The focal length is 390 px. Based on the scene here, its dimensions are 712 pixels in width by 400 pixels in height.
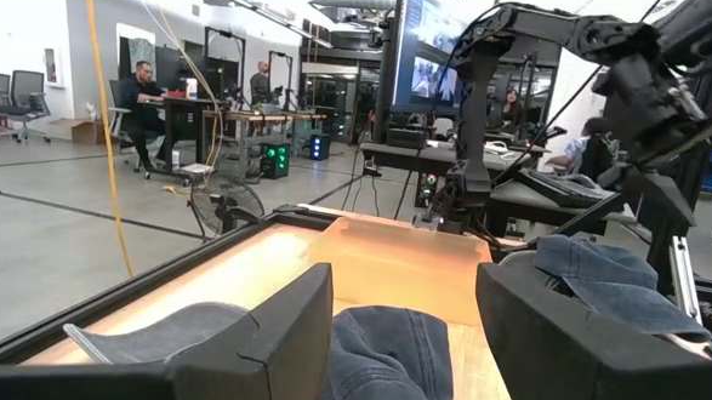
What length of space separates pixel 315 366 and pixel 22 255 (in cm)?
305.4

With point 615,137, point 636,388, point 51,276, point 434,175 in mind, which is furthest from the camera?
point 51,276

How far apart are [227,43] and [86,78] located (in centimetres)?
222.2

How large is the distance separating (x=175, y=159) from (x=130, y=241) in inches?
74.98

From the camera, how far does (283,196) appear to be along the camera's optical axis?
424.5 cm

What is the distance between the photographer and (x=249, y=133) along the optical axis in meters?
4.961

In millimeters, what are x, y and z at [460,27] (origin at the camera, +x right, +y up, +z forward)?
(405, 671, 1522)

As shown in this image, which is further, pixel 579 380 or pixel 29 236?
pixel 29 236

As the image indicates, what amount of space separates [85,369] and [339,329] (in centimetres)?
33.6

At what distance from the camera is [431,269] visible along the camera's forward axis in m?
0.509

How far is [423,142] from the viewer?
1279 millimetres

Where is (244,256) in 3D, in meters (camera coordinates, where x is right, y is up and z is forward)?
(-0.184, -0.093, 0.649)

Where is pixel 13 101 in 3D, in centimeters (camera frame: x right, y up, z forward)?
(-455.8, 131.7, 528.2)

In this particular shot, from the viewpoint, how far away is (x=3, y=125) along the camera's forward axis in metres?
5.191

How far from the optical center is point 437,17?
4.291ft

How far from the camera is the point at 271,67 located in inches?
231.60

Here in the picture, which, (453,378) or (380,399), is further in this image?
(453,378)

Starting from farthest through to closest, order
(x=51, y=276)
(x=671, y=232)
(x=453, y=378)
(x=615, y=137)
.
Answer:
1. (x=51, y=276)
2. (x=671, y=232)
3. (x=615, y=137)
4. (x=453, y=378)

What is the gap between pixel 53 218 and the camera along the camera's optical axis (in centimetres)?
300.6

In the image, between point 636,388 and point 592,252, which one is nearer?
point 636,388

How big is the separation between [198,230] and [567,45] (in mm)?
2995

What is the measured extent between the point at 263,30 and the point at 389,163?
546.8cm

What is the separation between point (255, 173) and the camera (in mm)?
5026
